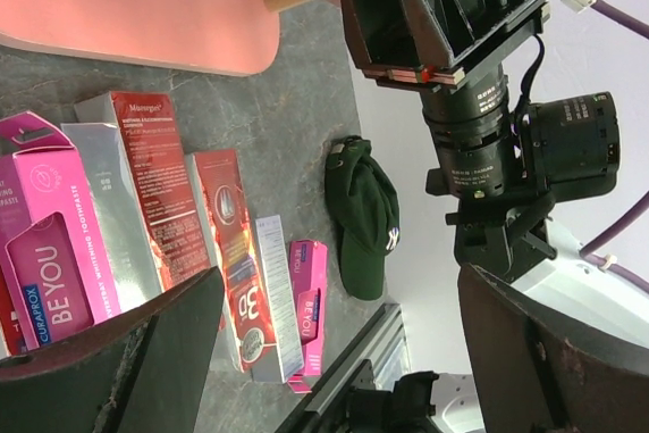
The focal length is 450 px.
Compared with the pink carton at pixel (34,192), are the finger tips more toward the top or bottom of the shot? The finger tips are closer to the bottom edge than the pink carton at pixel (34,192).
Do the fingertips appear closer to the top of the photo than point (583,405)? Yes.
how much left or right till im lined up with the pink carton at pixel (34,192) About 14.5 centimetres to the left.
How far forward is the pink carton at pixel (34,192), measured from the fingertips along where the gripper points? Approximately 6.3 centimetres.
